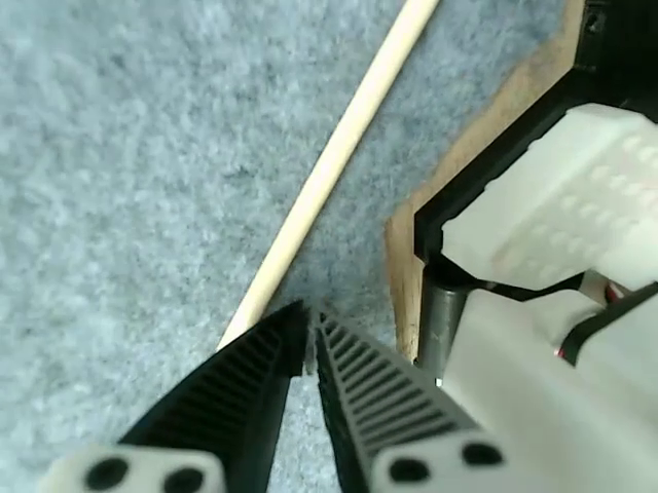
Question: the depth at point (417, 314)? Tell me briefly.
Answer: 136 mm from the camera.

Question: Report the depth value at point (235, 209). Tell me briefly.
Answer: Depth: 98 mm.

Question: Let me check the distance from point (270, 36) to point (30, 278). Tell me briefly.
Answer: Approximately 64 mm.

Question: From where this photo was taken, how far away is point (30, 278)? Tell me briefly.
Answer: Around 87 mm.

